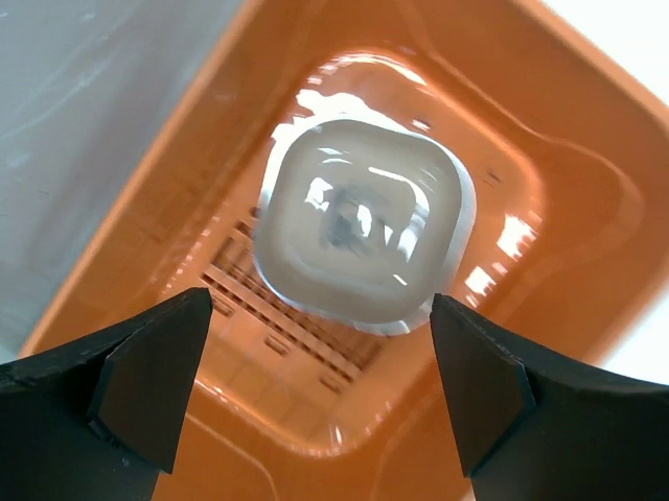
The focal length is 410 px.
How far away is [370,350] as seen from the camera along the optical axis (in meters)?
0.386

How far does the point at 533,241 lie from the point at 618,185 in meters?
0.102

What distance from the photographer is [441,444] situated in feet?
0.982

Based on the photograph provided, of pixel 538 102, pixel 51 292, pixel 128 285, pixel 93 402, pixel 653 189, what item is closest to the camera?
pixel 93 402

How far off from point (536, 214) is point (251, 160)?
0.253 m

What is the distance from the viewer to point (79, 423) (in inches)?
2.98

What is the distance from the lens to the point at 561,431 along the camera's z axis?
0.204 feet

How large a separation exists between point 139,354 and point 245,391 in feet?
1.040

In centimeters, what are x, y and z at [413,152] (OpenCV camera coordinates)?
(5.8, -7.4, 30.0)

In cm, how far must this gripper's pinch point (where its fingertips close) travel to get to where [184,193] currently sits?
18.1

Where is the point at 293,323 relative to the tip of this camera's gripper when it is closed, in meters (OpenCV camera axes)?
(-0.032, 0.047, 0.234)

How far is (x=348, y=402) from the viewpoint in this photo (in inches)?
15.49

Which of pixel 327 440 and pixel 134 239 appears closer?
pixel 134 239

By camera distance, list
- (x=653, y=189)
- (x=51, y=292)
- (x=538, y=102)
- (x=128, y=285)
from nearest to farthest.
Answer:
(x=653, y=189) < (x=538, y=102) < (x=128, y=285) < (x=51, y=292)

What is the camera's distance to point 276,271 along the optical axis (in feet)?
1.018

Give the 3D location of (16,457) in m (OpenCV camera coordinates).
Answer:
(-0.049, 0.032, 0.063)

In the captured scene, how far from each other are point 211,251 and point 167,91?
13.7 centimetres

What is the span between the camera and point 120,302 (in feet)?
1.017

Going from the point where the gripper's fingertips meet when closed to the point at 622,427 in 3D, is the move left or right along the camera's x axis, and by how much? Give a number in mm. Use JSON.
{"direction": "right", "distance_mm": 42}

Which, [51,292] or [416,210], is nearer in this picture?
[416,210]

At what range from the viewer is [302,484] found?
36.2cm

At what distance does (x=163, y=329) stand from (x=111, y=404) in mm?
27

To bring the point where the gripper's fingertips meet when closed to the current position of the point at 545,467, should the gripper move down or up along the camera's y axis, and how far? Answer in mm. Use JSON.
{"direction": "down", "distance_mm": 20}

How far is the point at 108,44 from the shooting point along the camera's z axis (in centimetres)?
24.8

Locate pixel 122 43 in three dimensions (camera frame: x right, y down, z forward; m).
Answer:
(-0.134, -0.134, 0.258)

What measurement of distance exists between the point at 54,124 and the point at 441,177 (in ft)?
0.851

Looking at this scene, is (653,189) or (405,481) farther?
(405,481)
